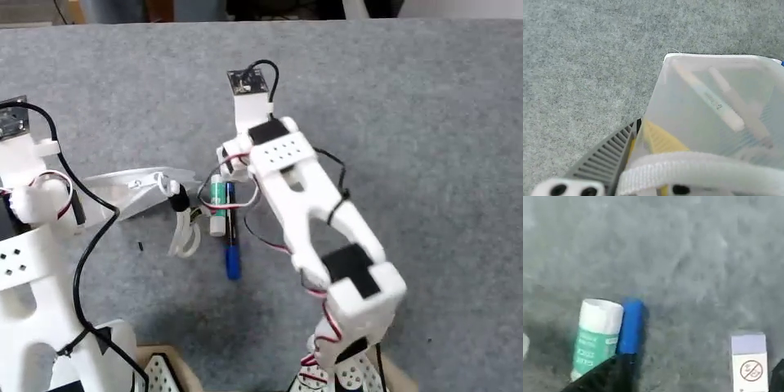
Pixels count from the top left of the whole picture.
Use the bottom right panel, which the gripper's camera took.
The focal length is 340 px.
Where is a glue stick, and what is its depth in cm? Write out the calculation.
Location: (596, 336)
Opposite edges: (576, 338), (616, 344)
Apparent span = √((616 - 576)² + (344 - 338)²) = 40 px
Actual span ≈ 1.9 cm
Distance from the camera = focal length × actual span / apparent span = 340 × 1.9 / 40 = 16.1 cm
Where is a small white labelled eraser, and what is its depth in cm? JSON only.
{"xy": [749, 391], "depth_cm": 15.4}
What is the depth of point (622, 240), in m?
0.163
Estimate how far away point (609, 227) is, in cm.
16.3
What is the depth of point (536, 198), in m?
0.165
